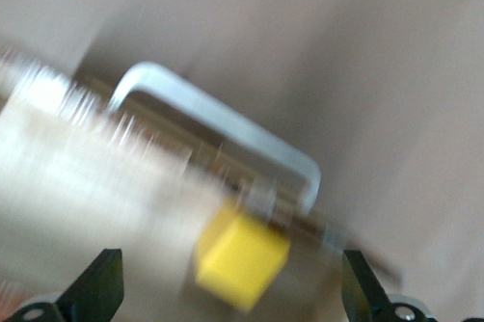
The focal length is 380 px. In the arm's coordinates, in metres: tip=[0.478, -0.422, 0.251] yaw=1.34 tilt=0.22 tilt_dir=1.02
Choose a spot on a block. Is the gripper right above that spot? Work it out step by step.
Block: at (241, 258)
Where the gripper would land: (212, 185)
Offset right in the picture ≈ 0.018 m
Offset up in the picture ≈ -0.056 m
Picture right, in the arm's axes = (cos(yaw), sin(yaw)) = (cos(1.34), sin(1.34)) = (0.229, 0.973)
Picture up, in the arm's axes = (-sin(yaw), cos(yaw)) = (-0.973, 0.229)
Move = offset right * picture right + offset up * picture up = 0.018 * (0.229, 0.973) + (-0.056) * (-0.973, 0.229) = (0.059, 0.005) m
Goal = tip + move = (0.478, -0.422) + (0.059, 0.005) = (0.537, -0.417) m
Distance to move = sqrt(0.059^2 + 0.005^2) = 0.059 m
Lined up (within 0.02 m)? 0.059 >= 0.02, so no
